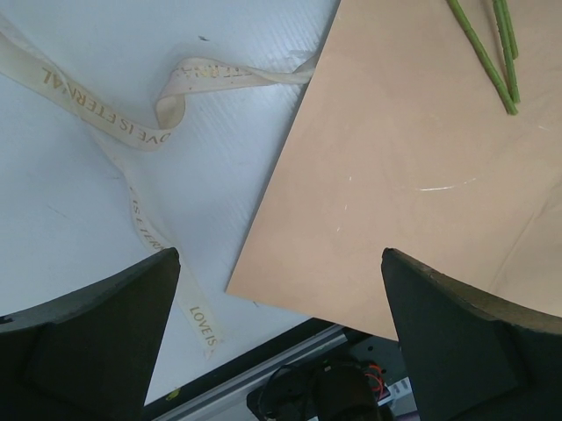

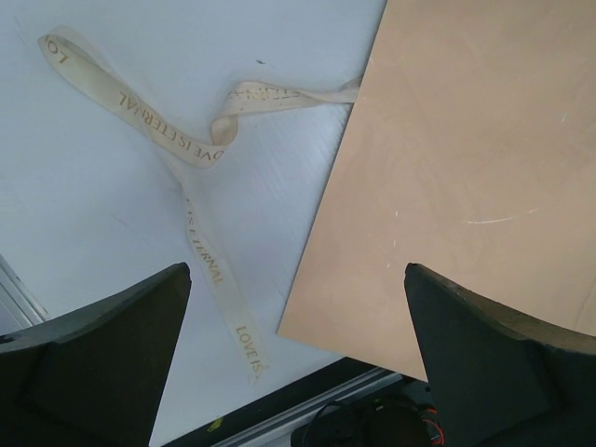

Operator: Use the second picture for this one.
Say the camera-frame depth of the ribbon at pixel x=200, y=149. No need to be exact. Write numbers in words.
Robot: two hundred ninety-three millimetres
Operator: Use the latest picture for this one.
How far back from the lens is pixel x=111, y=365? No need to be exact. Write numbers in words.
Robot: eighty-eight millimetres
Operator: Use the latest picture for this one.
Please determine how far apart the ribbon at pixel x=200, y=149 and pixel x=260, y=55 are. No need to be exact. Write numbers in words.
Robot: eighty-eight millimetres
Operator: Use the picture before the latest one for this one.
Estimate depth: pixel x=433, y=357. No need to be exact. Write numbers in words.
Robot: ninety-seven millimetres
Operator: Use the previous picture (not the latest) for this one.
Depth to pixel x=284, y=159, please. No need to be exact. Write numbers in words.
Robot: two hundred ninety-two millimetres
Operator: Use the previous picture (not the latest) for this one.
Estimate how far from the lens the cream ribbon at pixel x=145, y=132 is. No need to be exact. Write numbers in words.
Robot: two hundred fifty-six millimetres
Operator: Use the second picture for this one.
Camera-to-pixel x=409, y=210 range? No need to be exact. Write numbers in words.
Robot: three hundred eighteen millimetres
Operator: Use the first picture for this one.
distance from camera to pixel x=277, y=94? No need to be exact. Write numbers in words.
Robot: two hundred seventy-three millimetres
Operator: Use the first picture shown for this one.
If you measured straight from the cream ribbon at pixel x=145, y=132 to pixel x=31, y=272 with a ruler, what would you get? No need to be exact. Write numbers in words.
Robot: one hundred sixty-seven millimetres
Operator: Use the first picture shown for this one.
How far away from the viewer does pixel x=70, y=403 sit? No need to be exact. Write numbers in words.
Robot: seventy-five millimetres
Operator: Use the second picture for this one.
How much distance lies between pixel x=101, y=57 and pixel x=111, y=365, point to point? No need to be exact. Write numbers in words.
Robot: two hundred eighty millimetres
